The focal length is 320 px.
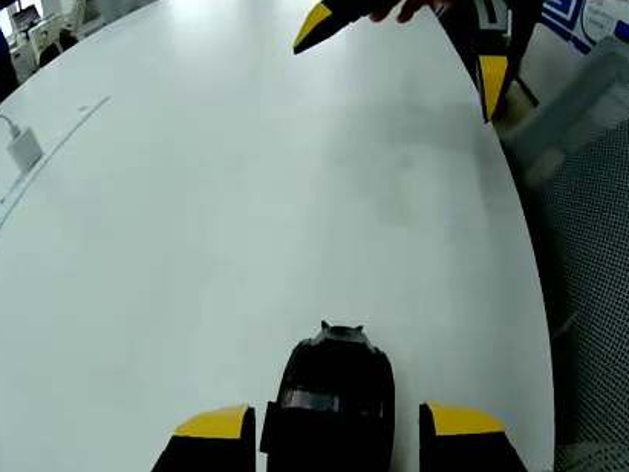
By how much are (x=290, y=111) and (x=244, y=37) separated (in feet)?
1.080

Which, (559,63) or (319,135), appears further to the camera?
(559,63)

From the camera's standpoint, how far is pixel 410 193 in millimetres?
277

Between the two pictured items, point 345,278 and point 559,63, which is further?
point 559,63

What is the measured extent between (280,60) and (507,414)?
0.525m

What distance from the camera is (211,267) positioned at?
0.232 m

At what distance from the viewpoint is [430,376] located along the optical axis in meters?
0.182

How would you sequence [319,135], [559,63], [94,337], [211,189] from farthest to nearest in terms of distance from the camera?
[559,63]
[319,135]
[211,189]
[94,337]

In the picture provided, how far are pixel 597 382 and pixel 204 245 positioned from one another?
0.316m

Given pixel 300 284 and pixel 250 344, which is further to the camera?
pixel 300 284

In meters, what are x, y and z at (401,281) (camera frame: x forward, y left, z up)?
(0.224, -0.061, -0.032)

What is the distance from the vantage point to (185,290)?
0.221 metres

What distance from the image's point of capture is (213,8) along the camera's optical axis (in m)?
0.768

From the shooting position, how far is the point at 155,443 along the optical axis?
0.506ft

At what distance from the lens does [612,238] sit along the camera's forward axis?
18.1 centimetres

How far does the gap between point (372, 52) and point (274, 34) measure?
20.7cm

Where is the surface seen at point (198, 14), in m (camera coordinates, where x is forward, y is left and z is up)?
(0.732, 0.350, 0.626)

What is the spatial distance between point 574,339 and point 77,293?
405mm

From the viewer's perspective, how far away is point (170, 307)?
21.2cm

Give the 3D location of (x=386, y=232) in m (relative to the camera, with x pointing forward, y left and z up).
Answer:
(0.251, -0.056, 0.003)

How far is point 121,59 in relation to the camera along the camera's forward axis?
21.66 inches

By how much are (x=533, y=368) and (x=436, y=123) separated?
0.944 ft

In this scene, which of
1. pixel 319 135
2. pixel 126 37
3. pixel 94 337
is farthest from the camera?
pixel 126 37
